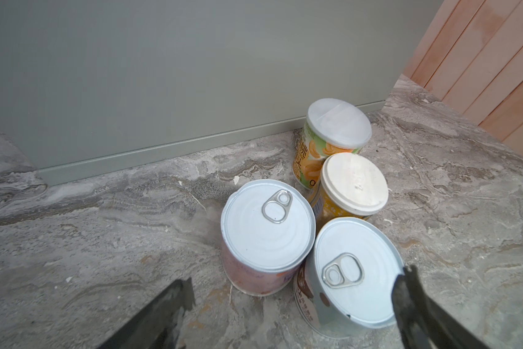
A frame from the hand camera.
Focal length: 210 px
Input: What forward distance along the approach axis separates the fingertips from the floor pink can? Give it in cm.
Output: about 6.6 centimetres
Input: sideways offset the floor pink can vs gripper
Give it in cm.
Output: left: 1.5 centimetres
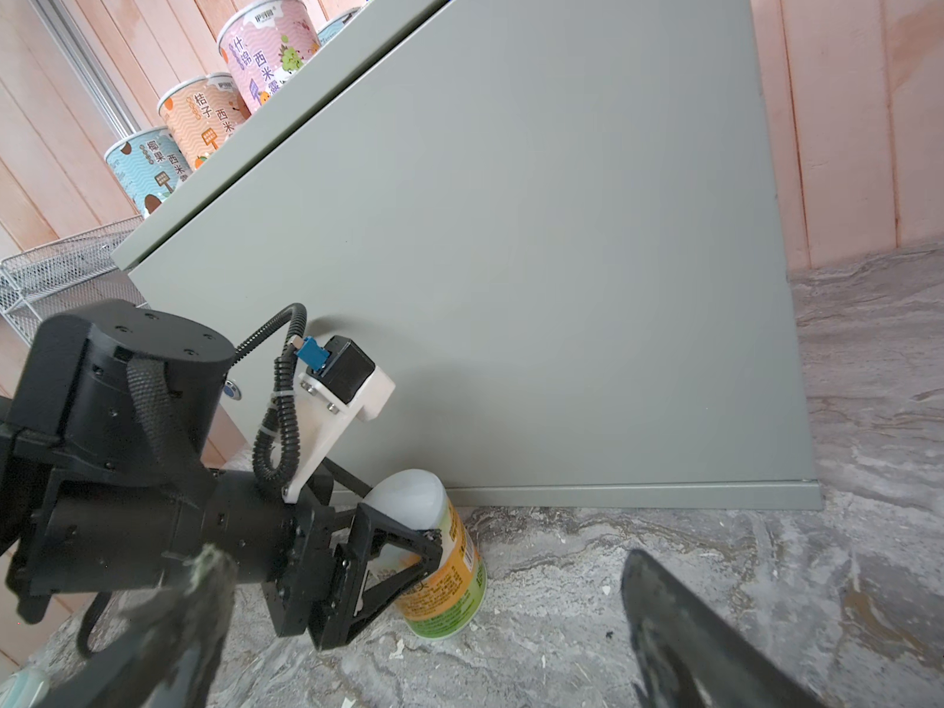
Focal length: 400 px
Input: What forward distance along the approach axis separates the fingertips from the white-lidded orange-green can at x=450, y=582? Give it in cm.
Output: about 11.5 centimetres
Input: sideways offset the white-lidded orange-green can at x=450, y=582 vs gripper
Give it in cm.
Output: right: 2.1 centimetres
